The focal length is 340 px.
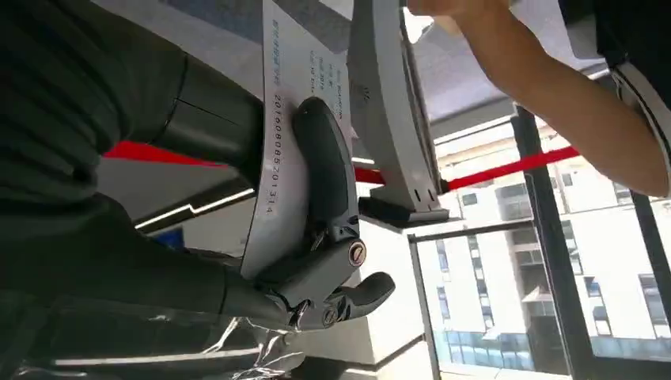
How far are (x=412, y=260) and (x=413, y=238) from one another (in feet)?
0.86

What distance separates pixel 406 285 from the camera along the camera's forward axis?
11.887 ft

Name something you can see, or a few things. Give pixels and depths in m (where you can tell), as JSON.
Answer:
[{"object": "grey stand", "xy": [387, 118], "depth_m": 1.259}, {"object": "card", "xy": [281, 157]}]

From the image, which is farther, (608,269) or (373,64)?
(608,269)

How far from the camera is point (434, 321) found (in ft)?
12.41

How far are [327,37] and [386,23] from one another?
578mm

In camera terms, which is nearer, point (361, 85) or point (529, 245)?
point (361, 85)

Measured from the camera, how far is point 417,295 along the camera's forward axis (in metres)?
3.74

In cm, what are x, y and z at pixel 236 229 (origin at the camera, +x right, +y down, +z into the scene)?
(-120.9, 44.4, 414.6)

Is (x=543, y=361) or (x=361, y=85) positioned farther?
(x=543, y=361)

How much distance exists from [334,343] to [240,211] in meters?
1.88

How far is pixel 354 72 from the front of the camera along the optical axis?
54.08 inches

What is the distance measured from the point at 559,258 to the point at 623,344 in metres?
0.75

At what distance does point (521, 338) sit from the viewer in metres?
3.26

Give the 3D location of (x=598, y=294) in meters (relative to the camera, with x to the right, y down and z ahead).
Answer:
(2.159, 0.836, 2.786)

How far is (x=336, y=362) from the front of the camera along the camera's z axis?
10.498 feet

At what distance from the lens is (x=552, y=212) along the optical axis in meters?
3.00

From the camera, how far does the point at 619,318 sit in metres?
2.69
